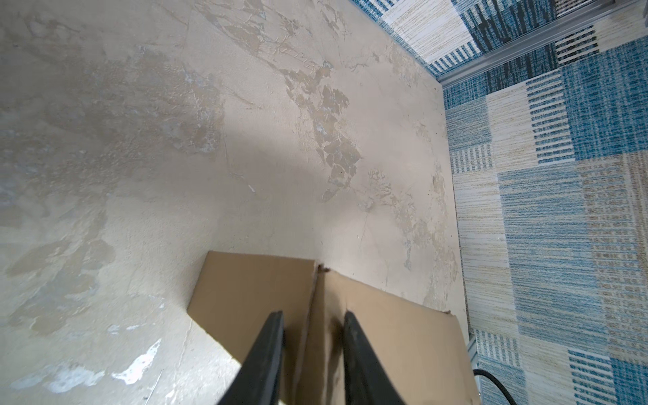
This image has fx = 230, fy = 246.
From the fingertips, how far forward (along the gripper axis) is the box @ [252, 291]? In mm, please. No need to be exact. Number only.
Answer: 30
to reach the box @ [252, 291] do the jaws go right? Yes or no?
Answer: No.
